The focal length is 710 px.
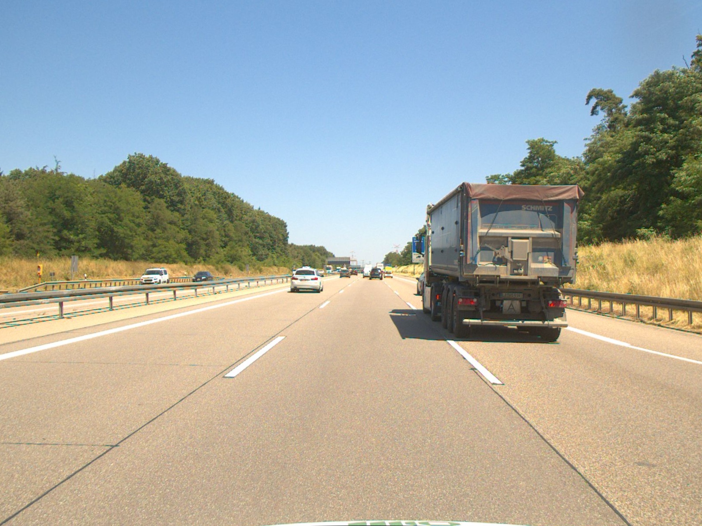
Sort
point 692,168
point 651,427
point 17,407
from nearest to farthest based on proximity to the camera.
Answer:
1. point 651,427
2. point 17,407
3. point 692,168

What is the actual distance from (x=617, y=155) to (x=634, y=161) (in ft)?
20.7

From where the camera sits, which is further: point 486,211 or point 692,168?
point 692,168

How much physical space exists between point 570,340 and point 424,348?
356 cm

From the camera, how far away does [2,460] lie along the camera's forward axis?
5.54 m

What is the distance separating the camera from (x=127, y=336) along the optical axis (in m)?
15.1

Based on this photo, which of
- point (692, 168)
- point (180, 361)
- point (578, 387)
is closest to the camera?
point (578, 387)

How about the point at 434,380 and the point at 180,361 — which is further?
the point at 180,361

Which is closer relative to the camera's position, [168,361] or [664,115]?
[168,361]

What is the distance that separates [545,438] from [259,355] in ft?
22.2

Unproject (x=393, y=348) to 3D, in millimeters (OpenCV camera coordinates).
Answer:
(831, 1573, 13712)

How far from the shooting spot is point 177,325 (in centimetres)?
1821

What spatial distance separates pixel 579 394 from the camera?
883cm

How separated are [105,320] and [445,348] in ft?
33.8

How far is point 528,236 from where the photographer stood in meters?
14.1

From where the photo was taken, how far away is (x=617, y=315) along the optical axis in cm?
2547

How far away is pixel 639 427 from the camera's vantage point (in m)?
6.99

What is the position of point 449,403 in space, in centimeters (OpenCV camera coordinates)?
(113, 153, 811)

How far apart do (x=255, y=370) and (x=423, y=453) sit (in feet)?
16.7

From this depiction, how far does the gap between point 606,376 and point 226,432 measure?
6168mm

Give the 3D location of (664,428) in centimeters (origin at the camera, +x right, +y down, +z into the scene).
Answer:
(309, 155, 691)

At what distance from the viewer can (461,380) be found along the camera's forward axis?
9.77 meters

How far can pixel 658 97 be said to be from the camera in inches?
2113
